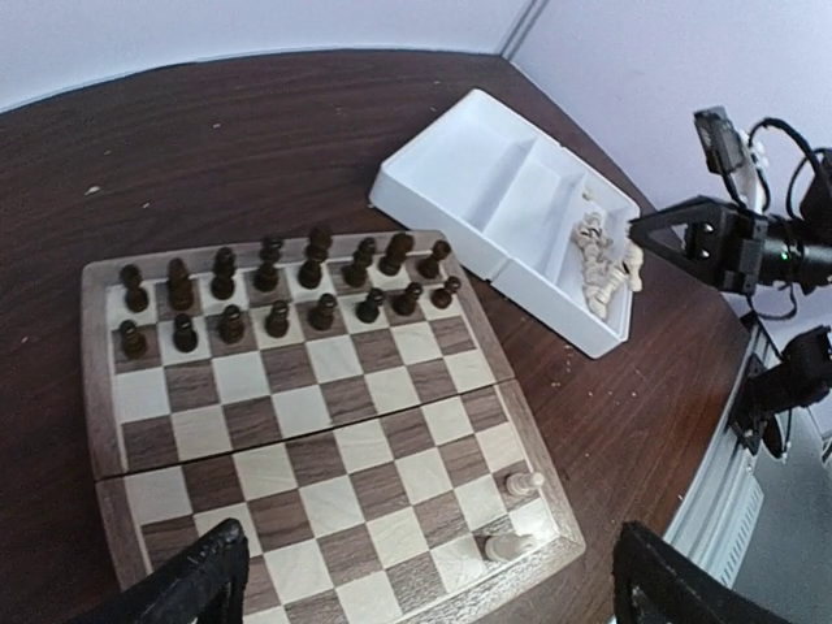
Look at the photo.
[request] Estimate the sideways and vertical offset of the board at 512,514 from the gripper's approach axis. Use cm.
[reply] 5.4 cm to the right; 13.9 cm down
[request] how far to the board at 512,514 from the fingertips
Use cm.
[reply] 19.8 cm
